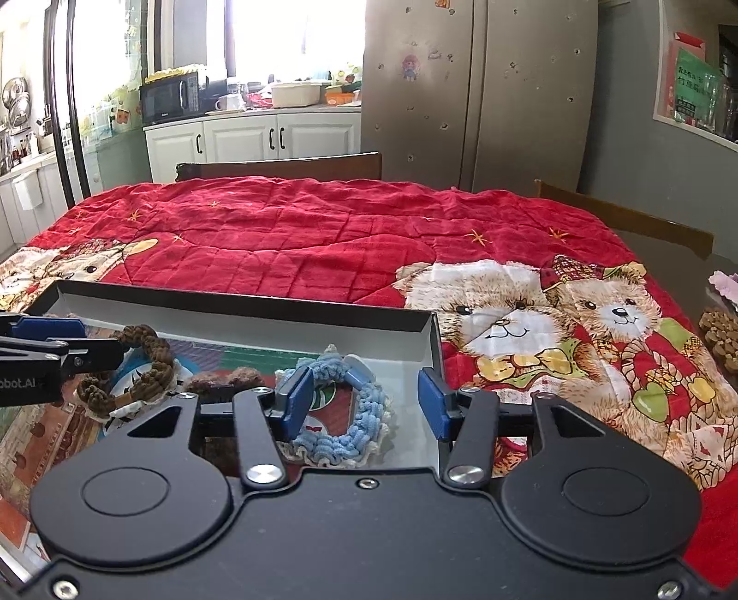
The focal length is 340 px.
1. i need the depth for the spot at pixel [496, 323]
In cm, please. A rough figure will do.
25 cm
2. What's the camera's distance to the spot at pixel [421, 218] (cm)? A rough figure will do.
41 cm
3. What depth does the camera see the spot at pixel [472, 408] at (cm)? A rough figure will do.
8 cm
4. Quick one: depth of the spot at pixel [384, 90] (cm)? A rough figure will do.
111 cm
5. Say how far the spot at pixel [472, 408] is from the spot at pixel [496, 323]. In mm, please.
181 mm
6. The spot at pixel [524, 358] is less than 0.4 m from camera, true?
yes
